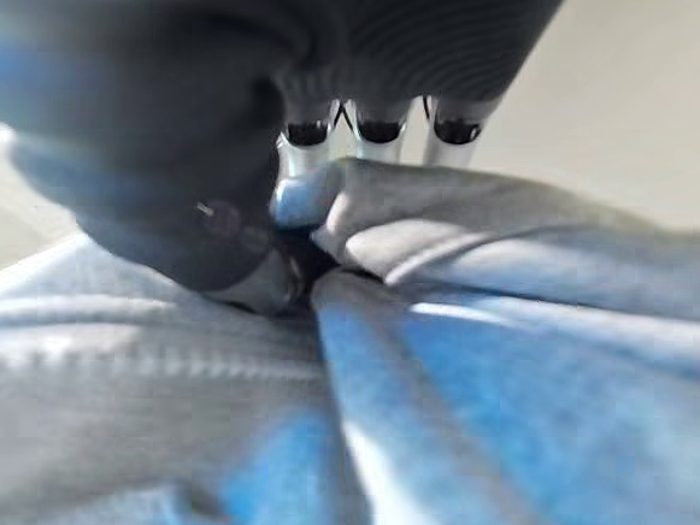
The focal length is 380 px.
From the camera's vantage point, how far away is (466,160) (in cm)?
12.0

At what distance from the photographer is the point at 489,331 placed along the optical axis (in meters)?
0.09

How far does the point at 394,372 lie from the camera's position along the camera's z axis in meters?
0.08

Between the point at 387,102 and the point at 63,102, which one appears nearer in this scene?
the point at 63,102

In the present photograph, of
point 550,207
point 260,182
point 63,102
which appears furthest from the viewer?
point 550,207

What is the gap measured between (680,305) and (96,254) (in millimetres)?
138

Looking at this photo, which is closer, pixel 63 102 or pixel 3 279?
pixel 63 102

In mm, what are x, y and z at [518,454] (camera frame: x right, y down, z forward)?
(31, 35, 70)

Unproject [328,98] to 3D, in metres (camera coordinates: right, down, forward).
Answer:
(-0.005, -0.037, 0.088)

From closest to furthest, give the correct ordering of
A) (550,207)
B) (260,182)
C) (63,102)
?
(63,102) → (260,182) → (550,207)

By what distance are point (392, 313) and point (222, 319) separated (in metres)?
0.04

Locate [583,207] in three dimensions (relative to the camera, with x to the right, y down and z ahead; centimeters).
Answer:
(5.9, -1.4, 10.2)

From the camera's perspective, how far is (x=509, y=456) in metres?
0.07

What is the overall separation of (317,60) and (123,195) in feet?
0.13

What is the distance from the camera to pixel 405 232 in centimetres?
9.9

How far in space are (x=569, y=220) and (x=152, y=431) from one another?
0.366 feet

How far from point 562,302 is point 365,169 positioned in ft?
0.20

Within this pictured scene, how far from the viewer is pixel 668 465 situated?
0.07 meters

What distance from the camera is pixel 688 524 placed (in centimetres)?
6.1

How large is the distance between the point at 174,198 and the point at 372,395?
0.05 m

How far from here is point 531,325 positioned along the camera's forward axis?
0.09m

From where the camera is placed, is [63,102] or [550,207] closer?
[63,102]

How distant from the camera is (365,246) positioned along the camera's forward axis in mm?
101
